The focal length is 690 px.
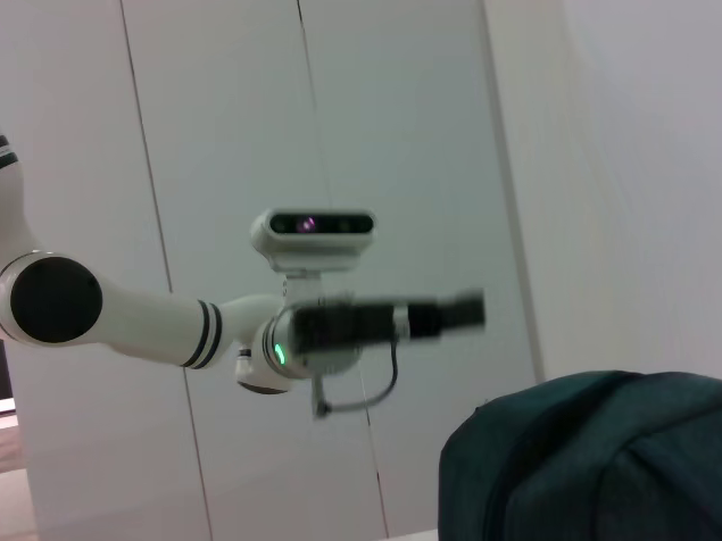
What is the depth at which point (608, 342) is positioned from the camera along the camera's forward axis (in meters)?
1.036

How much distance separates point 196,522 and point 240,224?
2.126ft

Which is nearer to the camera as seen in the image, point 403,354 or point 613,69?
point 613,69

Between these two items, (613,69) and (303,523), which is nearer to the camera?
(613,69)

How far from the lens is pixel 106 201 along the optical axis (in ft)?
4.902

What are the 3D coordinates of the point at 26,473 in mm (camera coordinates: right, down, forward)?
(-727, 442, 1521)

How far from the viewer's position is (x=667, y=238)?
0.798 metres

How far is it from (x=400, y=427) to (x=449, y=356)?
0.185 meters

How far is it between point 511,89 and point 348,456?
0.818 metres

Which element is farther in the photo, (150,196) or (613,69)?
(150,196)

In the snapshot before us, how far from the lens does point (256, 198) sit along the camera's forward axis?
4.843ft

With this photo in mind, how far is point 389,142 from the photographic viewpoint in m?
1.452

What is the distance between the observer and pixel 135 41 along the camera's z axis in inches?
58.36

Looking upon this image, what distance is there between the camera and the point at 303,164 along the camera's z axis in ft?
4.813

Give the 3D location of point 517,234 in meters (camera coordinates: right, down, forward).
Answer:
(0.325, -0.074, 1.423)

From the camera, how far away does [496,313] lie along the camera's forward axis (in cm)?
144.1

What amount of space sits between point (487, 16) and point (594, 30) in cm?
53.2

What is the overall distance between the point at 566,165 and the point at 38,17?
1.150 metres

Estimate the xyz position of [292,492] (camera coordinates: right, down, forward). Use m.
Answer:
(-0.146, 0.476, 1.481)

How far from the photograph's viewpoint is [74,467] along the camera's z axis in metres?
1.508

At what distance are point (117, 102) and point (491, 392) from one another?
1.004 m
